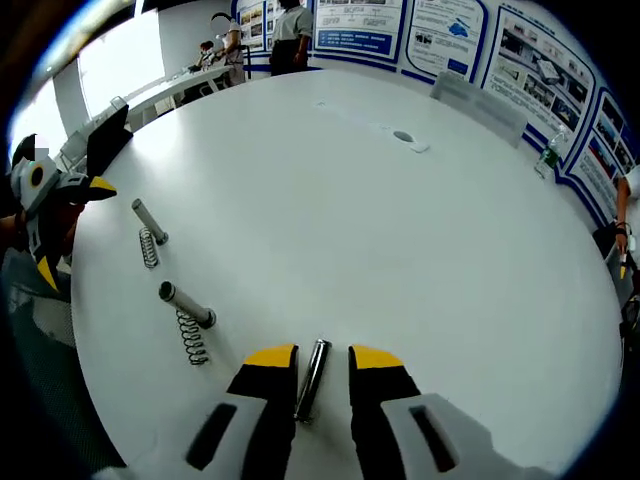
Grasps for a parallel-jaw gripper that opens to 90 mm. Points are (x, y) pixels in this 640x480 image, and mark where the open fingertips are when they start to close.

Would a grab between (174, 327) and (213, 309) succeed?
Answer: Yes

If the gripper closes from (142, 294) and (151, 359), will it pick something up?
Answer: No

